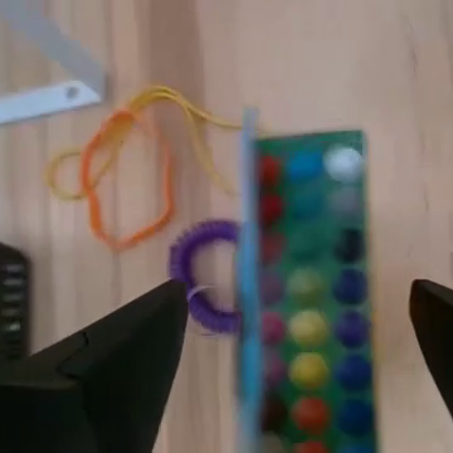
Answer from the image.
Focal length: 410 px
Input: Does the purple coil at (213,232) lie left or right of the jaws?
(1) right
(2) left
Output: (2) left
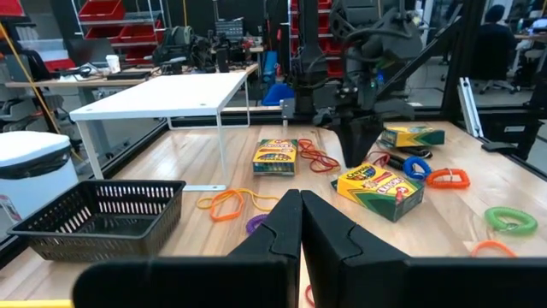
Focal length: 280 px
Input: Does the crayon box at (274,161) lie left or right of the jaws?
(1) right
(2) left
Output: (2) left
